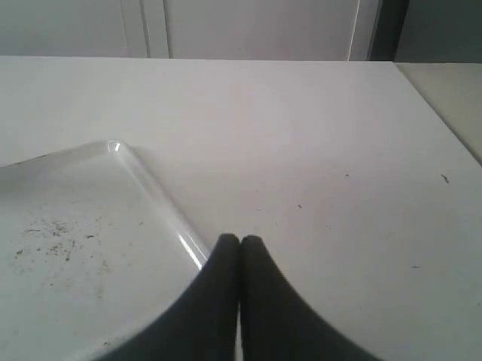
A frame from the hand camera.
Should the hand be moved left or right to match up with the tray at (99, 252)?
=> left
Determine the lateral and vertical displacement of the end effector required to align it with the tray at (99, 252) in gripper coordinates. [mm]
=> left 116 mm, down 108 mm
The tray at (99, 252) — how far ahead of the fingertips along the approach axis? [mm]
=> 171 mm
